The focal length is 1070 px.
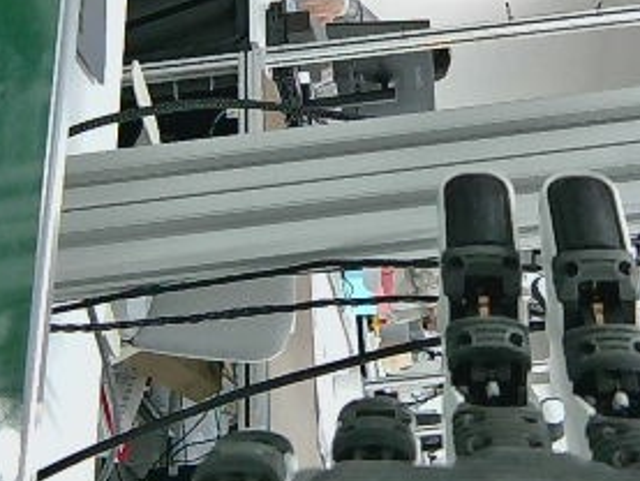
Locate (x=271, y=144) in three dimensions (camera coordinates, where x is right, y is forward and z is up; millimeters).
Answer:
(-22, 493, 44)

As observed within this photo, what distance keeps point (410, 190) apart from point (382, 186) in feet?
0.041

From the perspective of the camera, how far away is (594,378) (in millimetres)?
217

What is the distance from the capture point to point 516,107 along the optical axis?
48.2 cm

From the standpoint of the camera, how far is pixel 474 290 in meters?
0.224

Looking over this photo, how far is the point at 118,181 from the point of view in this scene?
500mm

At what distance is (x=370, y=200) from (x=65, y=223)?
0.452 feet

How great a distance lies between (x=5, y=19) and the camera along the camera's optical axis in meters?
0.305

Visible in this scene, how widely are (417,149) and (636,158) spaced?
9.7 cm

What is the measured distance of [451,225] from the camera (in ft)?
0.752

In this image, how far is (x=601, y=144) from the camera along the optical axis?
0.466 metres

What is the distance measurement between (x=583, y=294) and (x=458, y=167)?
251mm

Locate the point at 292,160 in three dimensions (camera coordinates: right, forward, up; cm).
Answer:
(-1.3, 49.1, 3.7)

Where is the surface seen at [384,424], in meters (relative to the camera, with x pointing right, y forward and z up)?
(0.012, 0.206, -0.035)

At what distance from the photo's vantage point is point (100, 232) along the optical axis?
48.8 centimetres

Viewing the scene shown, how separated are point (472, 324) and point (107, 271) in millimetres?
293

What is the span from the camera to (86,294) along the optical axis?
0.497m
